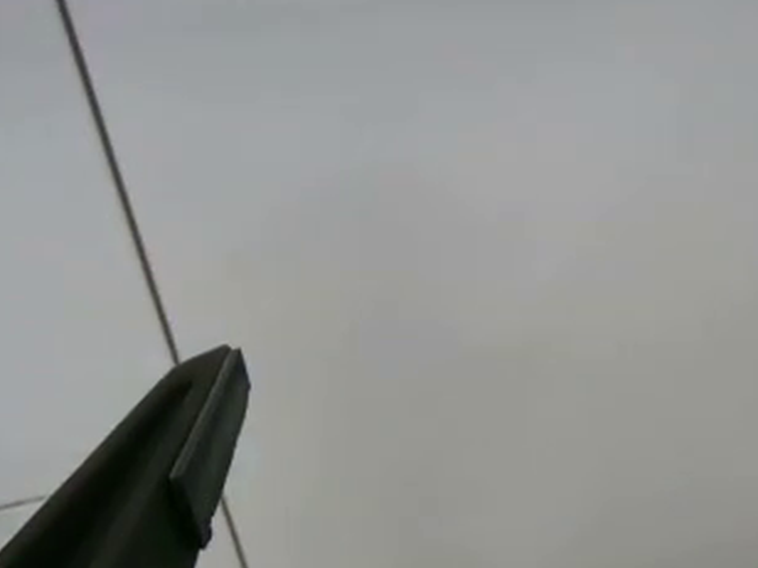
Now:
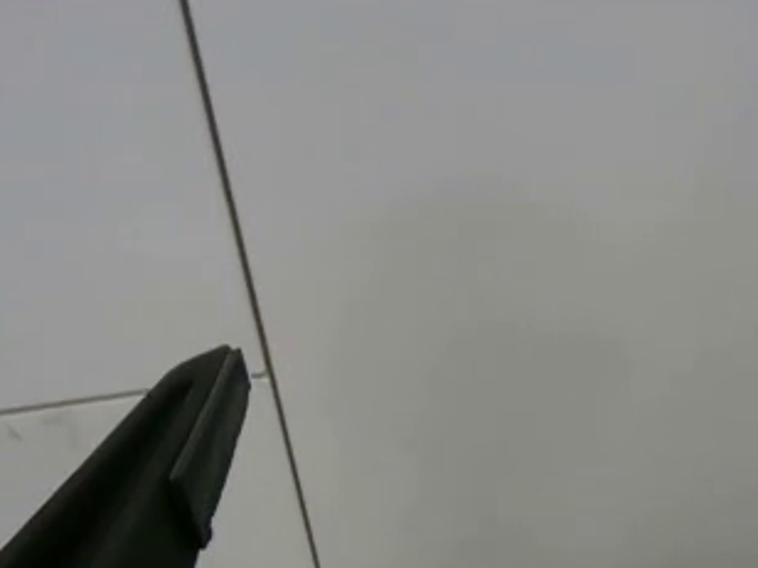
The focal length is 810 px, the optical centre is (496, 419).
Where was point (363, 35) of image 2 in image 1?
[278, 154]
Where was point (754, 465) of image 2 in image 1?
[670, 497]
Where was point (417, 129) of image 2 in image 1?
[335, 231]
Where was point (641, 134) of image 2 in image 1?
[543, 220]
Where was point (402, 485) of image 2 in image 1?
[342, 548]
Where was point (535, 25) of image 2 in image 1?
[439, 135]
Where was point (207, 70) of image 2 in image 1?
[131, 194]
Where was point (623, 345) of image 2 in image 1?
[542, 404]
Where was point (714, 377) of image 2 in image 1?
[628, 423]
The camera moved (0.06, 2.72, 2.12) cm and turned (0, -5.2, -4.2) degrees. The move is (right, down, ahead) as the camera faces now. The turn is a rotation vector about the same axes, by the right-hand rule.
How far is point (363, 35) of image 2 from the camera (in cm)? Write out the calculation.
Match in image 1: (278, 154)
Lens distortion: small
Without the rotation = (278, 154) rotated by (0, 5.2, 4.2) degrees = (375, 147)
Disparity in y = 147 - 35 = 112 px
Pixels from centre = 147 - 419 = -272 px
Depth = (focal length * move down - pixels from centre * move ahead) / disparity = (810 * 2.72 - (-272) * 2.12) / 112 = (2203.2 - (-576.64)) / 112 = 2779.84 / 112 = 24.8 cm
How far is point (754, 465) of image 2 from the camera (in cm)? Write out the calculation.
Match in image 1: (670, 497)
Lens distortion: small
Without the rotation = (670, 497) rotated by (0, 5.2, 4.2) degrees = (742, 514)
Disparity in y = 514 - 465 = 49 px
Pixels from centre = 514 - 419 = 95 px
Depth = (focal length * move down - pixels from centre * move ahead) / disparity = (810 * 2.72 - 95 * 2.12) / 49 = (2203.2 - 201.4) / 49 = 2001.8 / 49 = 40.9 cm
